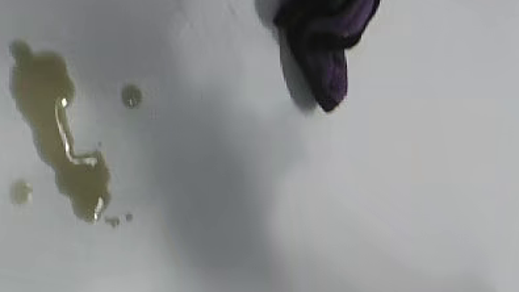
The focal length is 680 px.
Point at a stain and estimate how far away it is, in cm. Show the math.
Location: (41, 82)
Endpoints: (24, 43), (95, 219)
Span in the image = sqrt((95 - 24)^2 + (219 - 43)^2) = 190 px
True span: about 8.4 cm
Distance = focal length * true span / span in the image = 680 * 8.4 / 190 = 30.1 cm
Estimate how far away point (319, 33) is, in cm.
35.3
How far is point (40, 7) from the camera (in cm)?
29.6
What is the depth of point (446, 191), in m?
0.463
